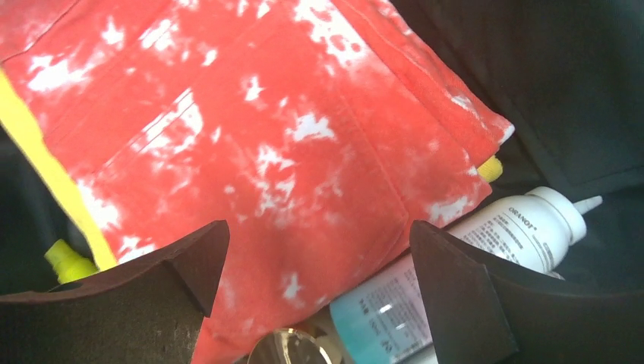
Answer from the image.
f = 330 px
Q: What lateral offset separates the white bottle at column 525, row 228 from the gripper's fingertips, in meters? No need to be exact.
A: 0.10 m to the right
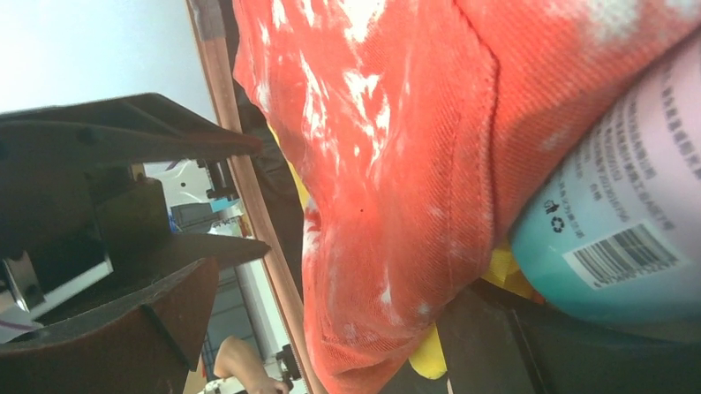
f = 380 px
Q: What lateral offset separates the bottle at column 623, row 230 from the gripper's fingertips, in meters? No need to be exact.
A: 0.05 m to the right
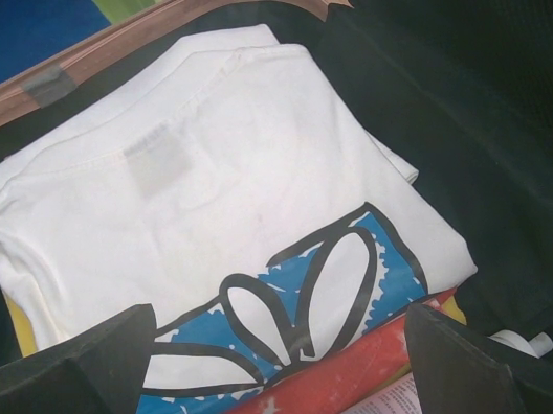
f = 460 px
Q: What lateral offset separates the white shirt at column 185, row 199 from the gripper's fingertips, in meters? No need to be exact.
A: 0.06 m to the left
